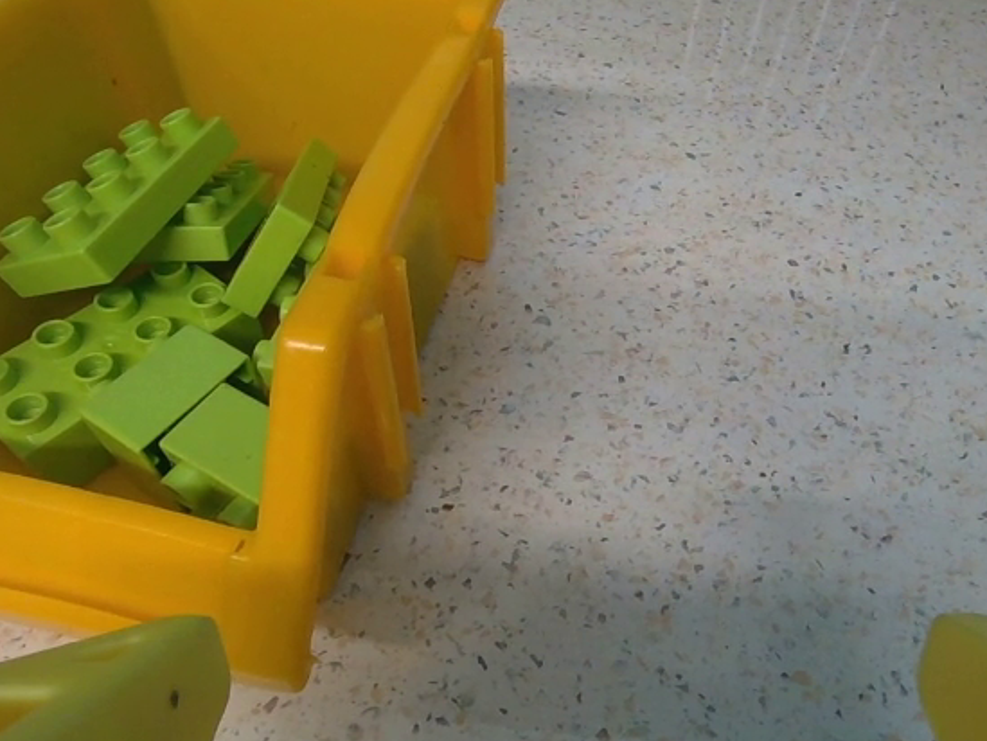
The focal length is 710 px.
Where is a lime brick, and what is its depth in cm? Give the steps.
Position in the image: (112, 216)
Opposite edges: (15, 290), (218, 118)
Span in the image = sqrt((218 - 15)**2 + (290 - 118)**2) = 266 px
Physical span ~ 6.7 cm
Depth = focal length * physical span / span in the image = 710 * 6.7 / 266 = 17.9 cm
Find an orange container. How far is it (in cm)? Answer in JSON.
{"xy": [367, 54], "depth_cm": 21.1}
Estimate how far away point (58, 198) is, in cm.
16.7
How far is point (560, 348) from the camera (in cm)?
21.3
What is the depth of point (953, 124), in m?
0.302
